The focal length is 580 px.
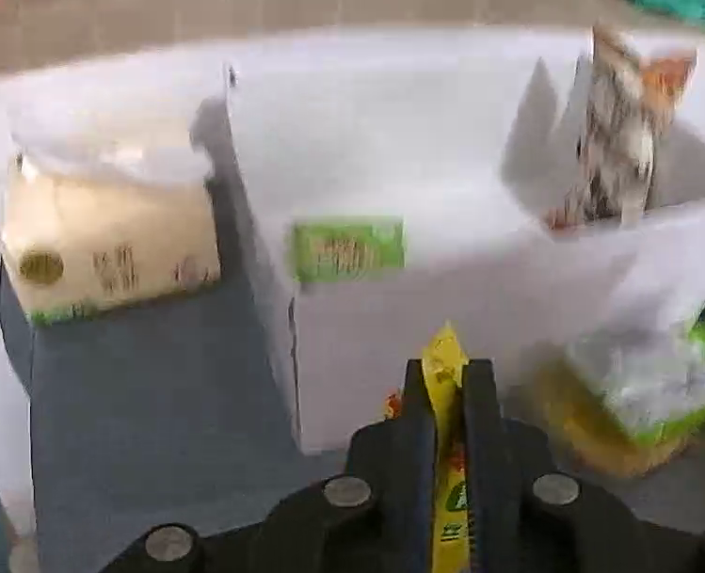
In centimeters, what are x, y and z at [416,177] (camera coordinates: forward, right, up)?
(44.3, 4.9, 8.5)

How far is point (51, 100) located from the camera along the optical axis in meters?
0.360

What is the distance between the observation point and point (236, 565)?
0.250 feet

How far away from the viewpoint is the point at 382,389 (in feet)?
0.881

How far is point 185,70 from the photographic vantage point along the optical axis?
1.255 feet

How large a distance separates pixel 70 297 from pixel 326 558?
0.993 ft

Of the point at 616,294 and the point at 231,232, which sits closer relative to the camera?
the point at 616,294

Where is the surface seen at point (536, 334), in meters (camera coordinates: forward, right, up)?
(0.282, 0.092, -0.025)

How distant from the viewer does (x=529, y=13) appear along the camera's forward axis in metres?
0.485

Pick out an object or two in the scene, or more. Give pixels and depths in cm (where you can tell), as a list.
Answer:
- box (466, 324)
- flat yellow snack pouch (445, 526)
- cat-print bag (618, 138): 34.6 cm
- tissue pack (111, 233): 30.9 cm

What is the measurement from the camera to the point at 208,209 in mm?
329

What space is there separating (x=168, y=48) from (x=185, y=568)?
0.377 meters

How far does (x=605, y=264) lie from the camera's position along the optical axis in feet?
0.853

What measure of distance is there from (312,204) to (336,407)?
19.7 cm

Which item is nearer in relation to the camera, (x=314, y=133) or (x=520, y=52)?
(x=314, y=133)

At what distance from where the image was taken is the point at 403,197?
1.445ft

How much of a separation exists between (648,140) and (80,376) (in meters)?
0.384

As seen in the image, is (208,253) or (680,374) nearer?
(680,374)
